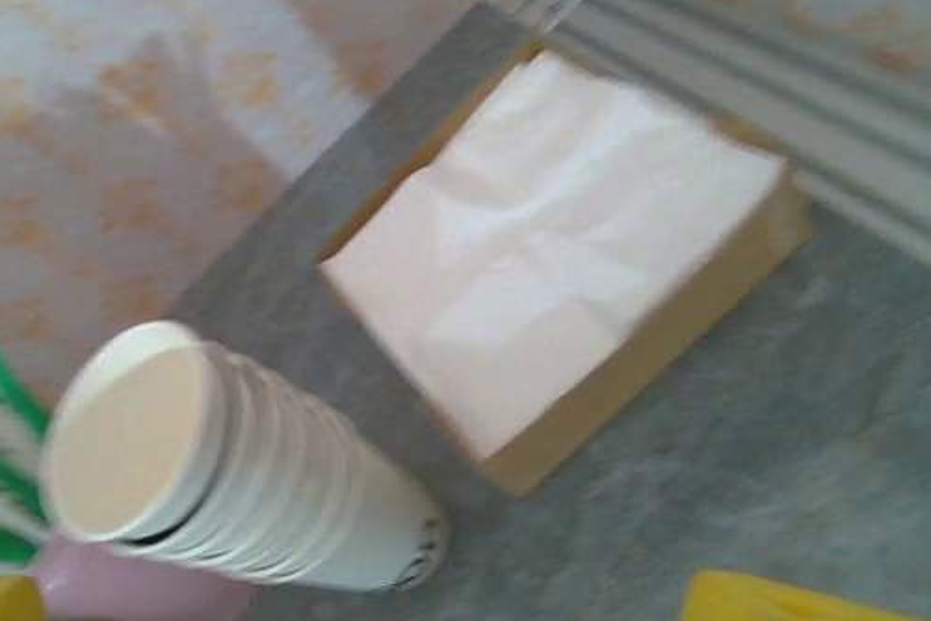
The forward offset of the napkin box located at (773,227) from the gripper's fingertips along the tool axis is 0.27 metres.
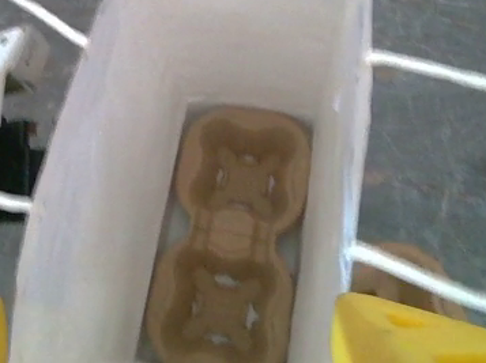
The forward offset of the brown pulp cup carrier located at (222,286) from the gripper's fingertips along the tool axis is 0.26 metres.
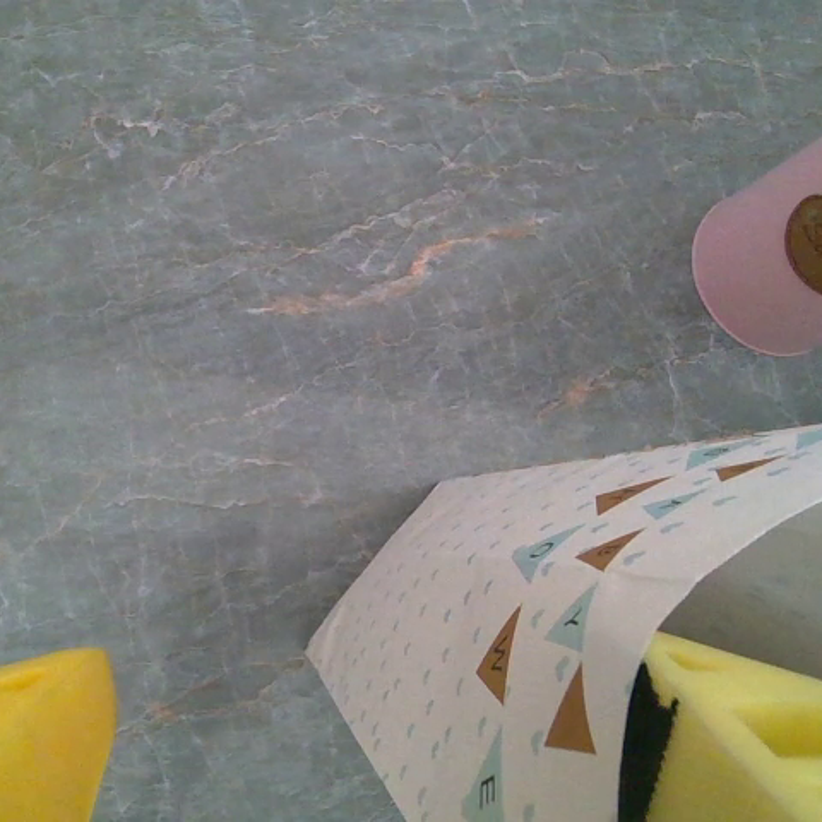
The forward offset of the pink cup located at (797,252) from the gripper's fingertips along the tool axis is 0.27 metres.
